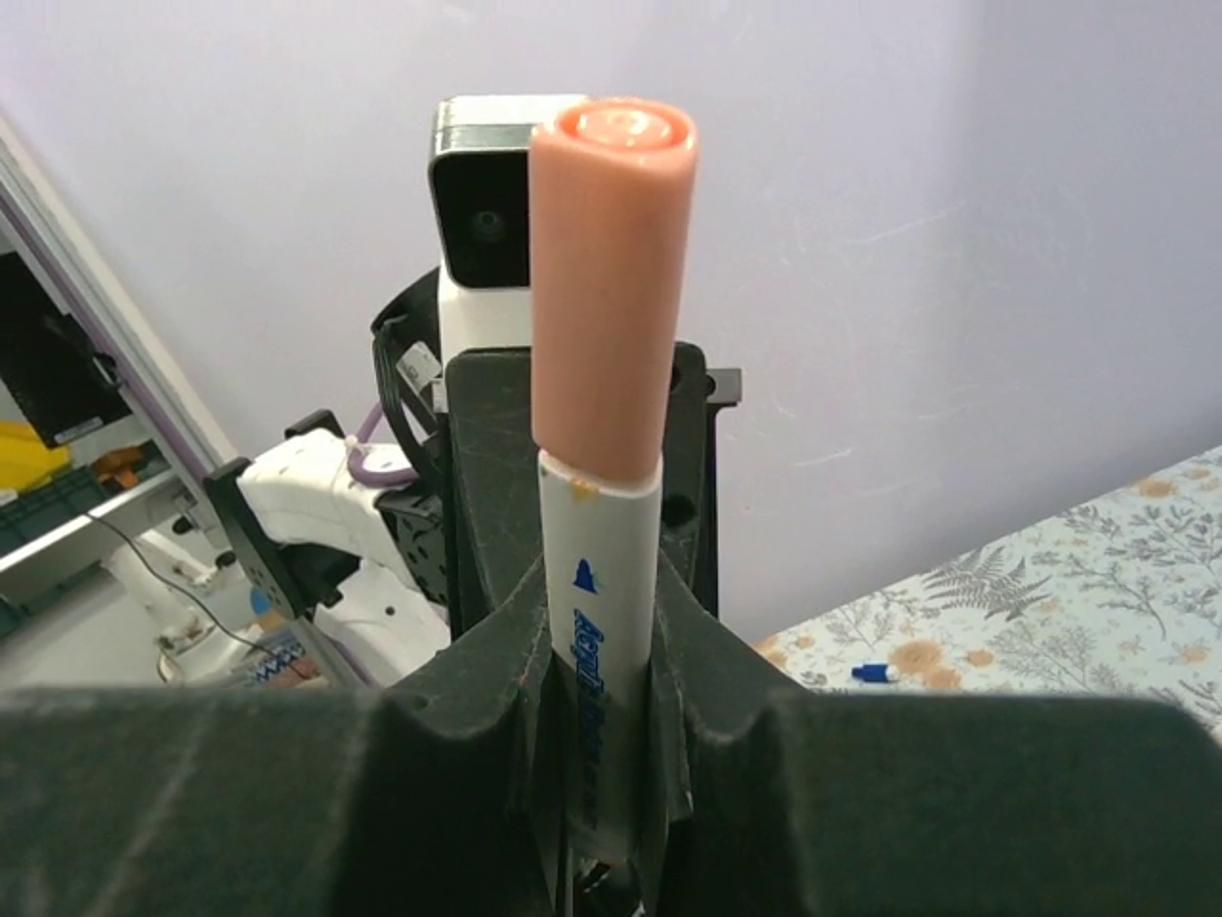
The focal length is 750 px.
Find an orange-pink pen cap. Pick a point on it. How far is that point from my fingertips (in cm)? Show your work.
Where the fingertips would meet: at (604, 563), depth ≈ 14.9 cm
Orange-pink pen cap: at (613, 163), depth ≈ 6.0 cm
Forward = object depth - fingertip depth = 6.0 - 14.9 = -8.9 cm
Right of the fingertips ≈ 0.2 cm
Down from the fingertips ≈ -4.4 cm
Straight-line distance = sqrt(forward^2 + right^2 + down^2) = sqrt((-8.9)^2 + 0.2^2 + (-4.4)^2) = 9.9 cm
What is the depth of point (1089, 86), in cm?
66.6
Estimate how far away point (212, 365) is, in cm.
73.6
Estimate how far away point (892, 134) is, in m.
0.68
